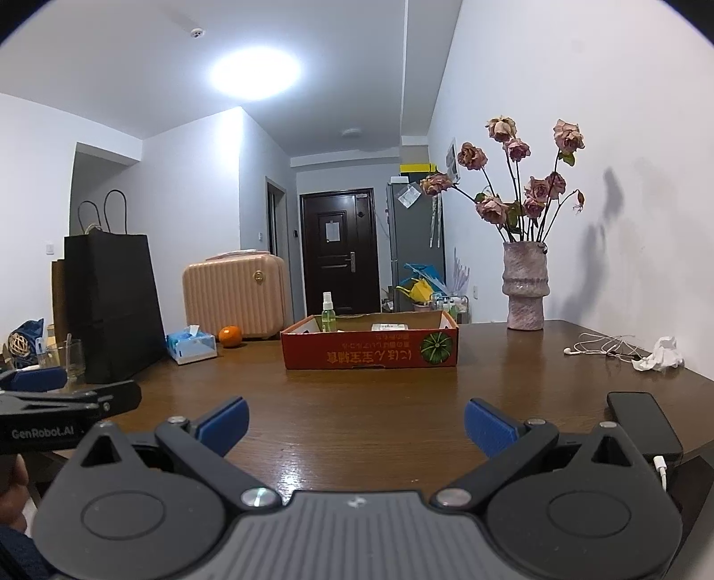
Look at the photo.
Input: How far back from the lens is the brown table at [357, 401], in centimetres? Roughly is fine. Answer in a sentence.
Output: The z-distance from the camera to the brown table at [357, 401] is 46 centimetres.
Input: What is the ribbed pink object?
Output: A suitcase
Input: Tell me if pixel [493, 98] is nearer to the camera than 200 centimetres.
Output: Yes.
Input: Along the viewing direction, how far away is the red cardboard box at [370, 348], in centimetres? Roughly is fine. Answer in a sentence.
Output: The range from the camera to the red cardboard box at [370, 348] is 59 centimetres.
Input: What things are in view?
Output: A table, a red box, a spray bottle, a suitcase, a black bag, a tissue pack, an orange fruit, a vase of flowers, a phone, earphones and a door.
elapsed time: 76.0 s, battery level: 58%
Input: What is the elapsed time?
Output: 76.0 s
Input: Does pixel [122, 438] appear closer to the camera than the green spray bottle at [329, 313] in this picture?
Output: Yes.
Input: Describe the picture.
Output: A gripper with blue-tipped jaws faces a brown table holding various household items in a white-walled room with a dark door at the back.
